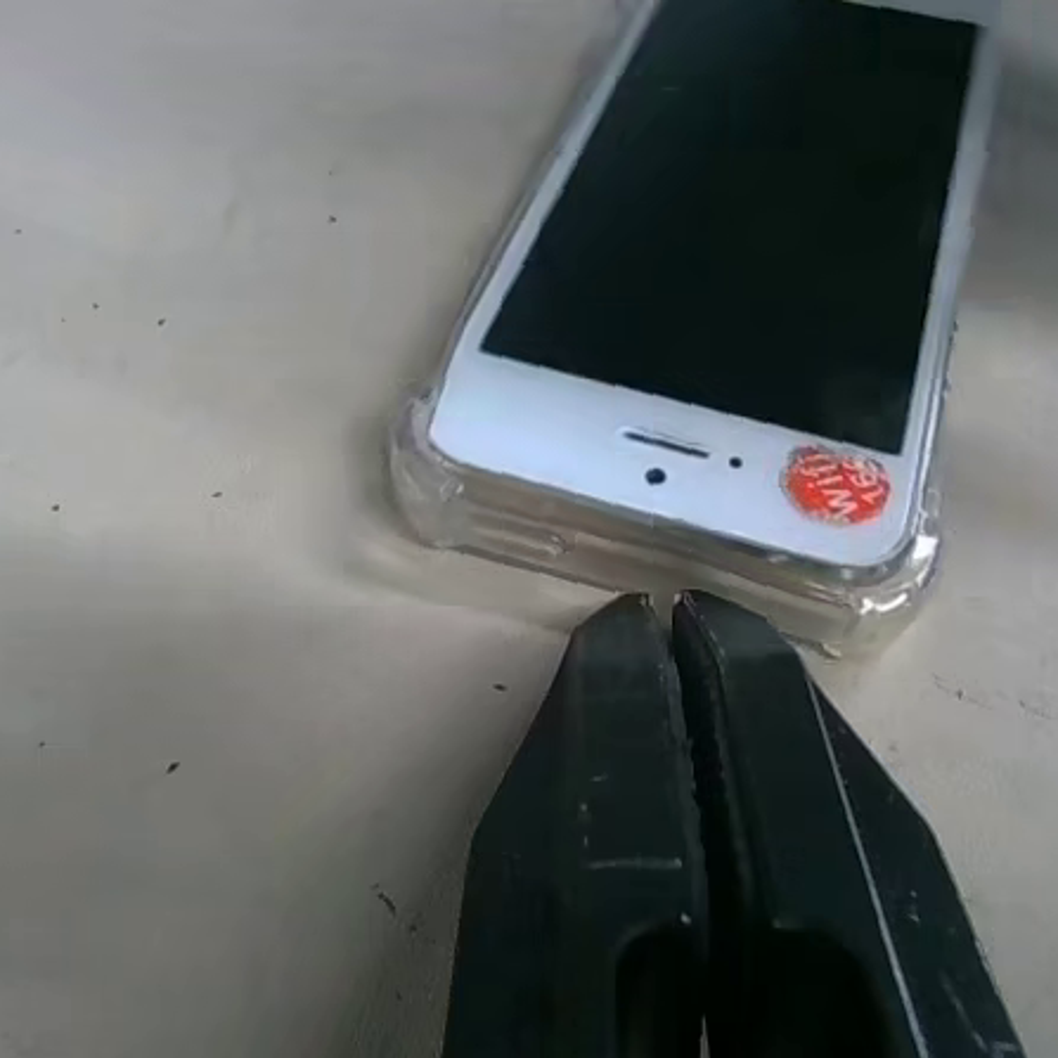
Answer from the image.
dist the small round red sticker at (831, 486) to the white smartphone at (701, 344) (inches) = 1
